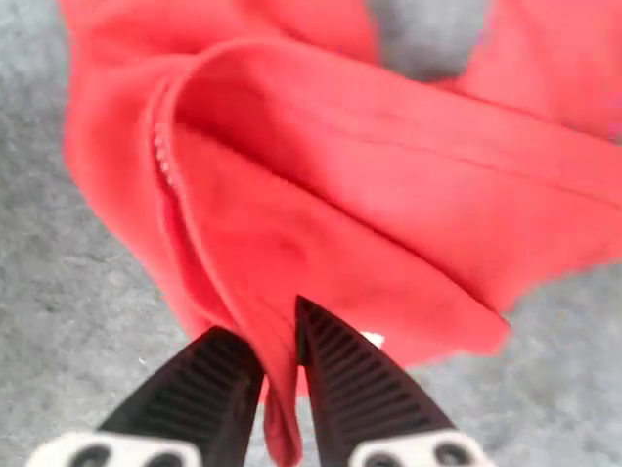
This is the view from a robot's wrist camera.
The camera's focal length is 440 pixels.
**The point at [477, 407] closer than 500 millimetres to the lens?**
Yep

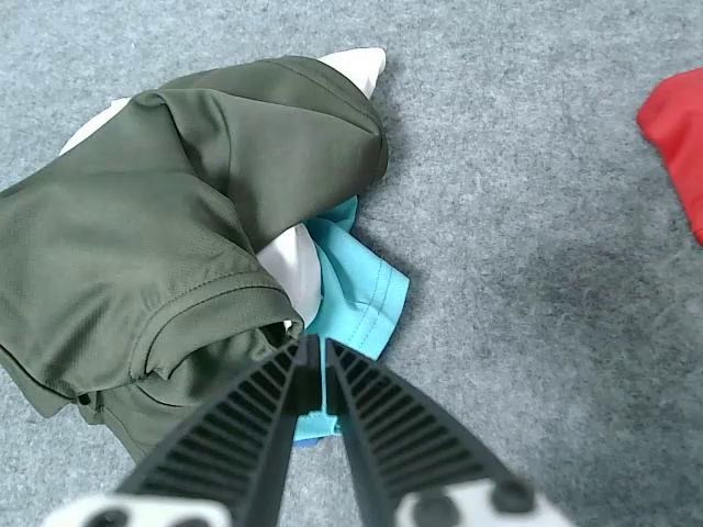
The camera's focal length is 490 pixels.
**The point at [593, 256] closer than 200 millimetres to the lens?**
Nope

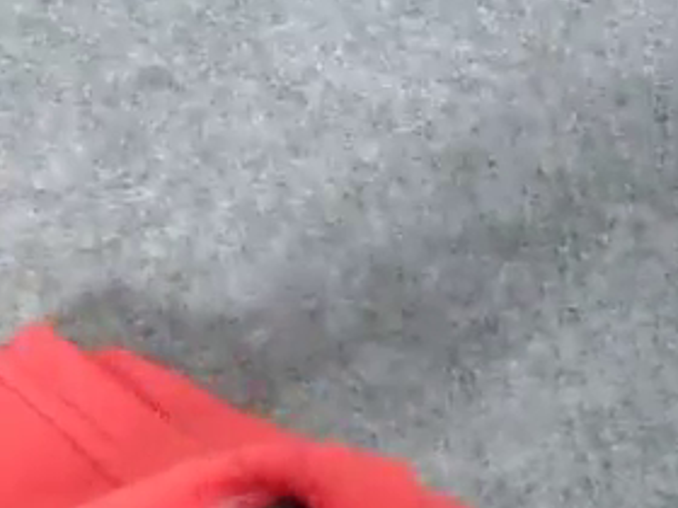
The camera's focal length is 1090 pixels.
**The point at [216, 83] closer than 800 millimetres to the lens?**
Yep

